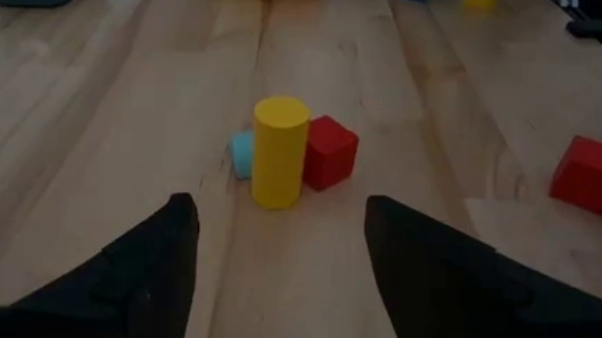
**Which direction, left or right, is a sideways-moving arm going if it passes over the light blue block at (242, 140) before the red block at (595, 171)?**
right

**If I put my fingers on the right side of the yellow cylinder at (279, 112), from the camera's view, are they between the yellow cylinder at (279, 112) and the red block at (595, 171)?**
yes

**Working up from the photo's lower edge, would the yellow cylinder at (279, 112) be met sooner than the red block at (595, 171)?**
no

